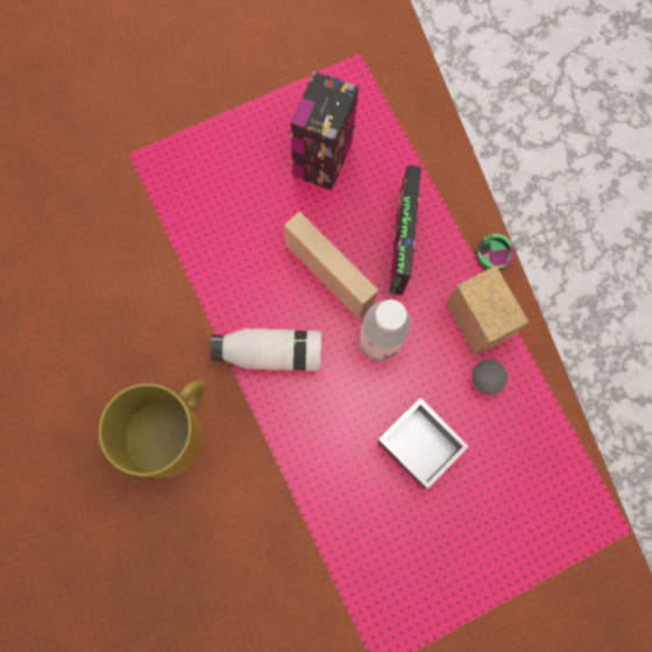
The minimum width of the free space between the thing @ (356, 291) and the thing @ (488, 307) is 8 cm.
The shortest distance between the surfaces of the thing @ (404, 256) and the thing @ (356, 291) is 2 cm.
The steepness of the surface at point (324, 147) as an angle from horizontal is 90 deg.
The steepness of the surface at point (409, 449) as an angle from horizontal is 0 deg.
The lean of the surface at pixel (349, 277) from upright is 90 deg.
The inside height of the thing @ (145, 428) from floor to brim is 10 cm.
